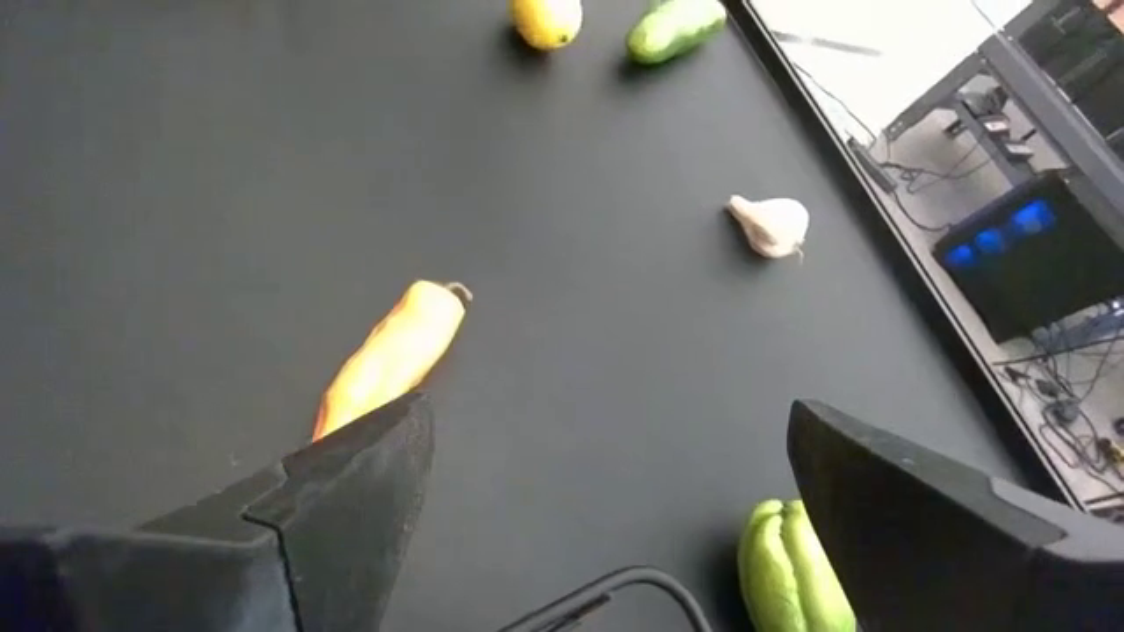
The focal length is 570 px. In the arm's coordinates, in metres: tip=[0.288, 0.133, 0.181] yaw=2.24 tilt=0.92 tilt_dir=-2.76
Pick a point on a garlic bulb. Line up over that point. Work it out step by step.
Garlic bulb: pixel (770, 218)
Going straight down, the gripper lands at: (446, 547)
Error right in the picture ≈ 0.226 m
Error up in the picture ≈ 0.250 m
Picture right, in the arm's axes = (cos(yaw), sin(yaw)) = (cos(2.24), sin(2.24)) = (-0.620, 0.784)
Picture up, in the arm's axes = (-sin(yaw), cos(yaw)) = (-0.784, -0.620)
Move = error right * picture right + error up * picture up = 0.226 * (-0.620, 0.784) + 0.250 * (-0.784, -0.620) = (-0.336, 0.022) m
New position = tip + move = (0.288, 0.133) + (-0.336, 0.022) = (-0.048, 0.155) m
Length of the move = sqrt((-0.336)^2 + 0.022^2) = 0.337 m
Already lined up (within 0.02 m)? 0.337 >= 0.02, so no
